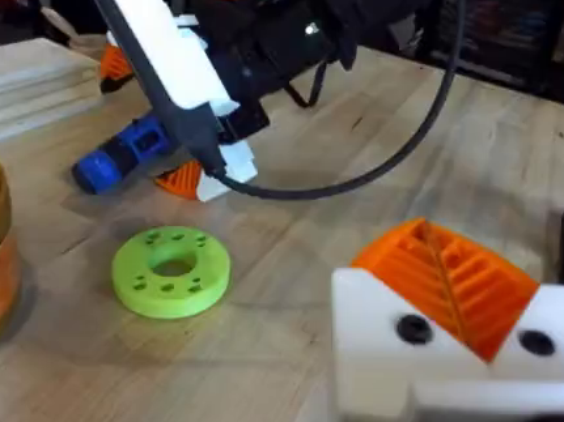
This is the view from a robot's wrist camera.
Input: Find which of the surface at (521, 29) and the surface at (405, 263) lies farther from the camera.
Output: surface at (521, 29)
Input: Find which of the surface at (562, 58) and the surface at (270, 260) lies farther from the camera.
Output: surface at (562, 58)
Input: Find which of the surface at (325, 205) and the surface at (380, 4) lies farther from the camera.
Output: surface at (325, 205)
Input: Give me the depth of the surface at (113, 395). Give it in inches. Roughly is fine.
Output: 12
Input: What's the as-the-crow-flies distance from the surface at (113, 395) to the surface at (405, 263) in inches? Roughly is fine.
Output: 9
